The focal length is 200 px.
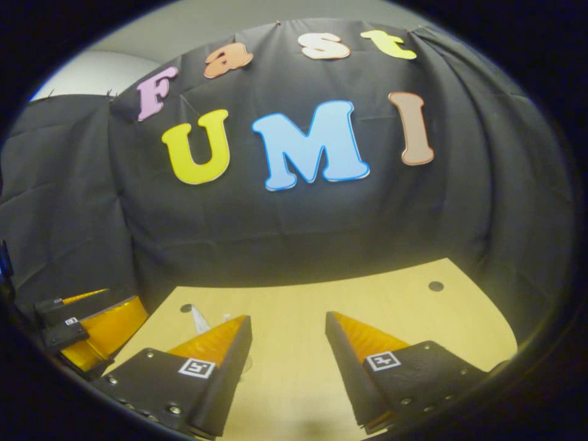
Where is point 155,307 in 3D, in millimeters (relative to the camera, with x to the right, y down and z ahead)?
(-765, 534, 819)

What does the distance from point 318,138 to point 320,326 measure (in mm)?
627

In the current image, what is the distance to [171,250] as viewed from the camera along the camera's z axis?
0.796 meters

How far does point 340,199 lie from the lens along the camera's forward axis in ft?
2.074

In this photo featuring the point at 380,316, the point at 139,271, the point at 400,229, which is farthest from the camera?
the point at 139,271

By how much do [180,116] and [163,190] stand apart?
36.7 centimetres

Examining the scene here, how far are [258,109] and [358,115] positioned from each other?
323mm

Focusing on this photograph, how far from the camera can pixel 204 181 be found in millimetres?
676

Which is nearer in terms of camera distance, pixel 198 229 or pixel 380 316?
pixel 380 316

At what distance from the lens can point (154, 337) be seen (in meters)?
0.435

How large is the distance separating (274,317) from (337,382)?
0.312 m

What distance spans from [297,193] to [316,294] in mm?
380

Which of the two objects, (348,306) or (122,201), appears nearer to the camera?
(348,306)

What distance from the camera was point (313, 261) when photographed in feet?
2.294

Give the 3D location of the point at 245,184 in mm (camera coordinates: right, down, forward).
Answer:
(-161, -143, 659)

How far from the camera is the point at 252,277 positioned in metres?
0.760

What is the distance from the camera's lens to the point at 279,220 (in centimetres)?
67.6

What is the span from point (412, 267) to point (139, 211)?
48.28 inches

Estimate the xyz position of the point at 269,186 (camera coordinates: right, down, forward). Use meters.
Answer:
(-0.079, -0.128, 0.650)

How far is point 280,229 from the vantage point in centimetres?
68.4

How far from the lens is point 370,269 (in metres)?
0.683

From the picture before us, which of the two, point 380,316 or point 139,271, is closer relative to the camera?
point 380,316

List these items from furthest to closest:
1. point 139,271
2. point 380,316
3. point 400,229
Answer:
point 139,271
point 400,229
point 380,316
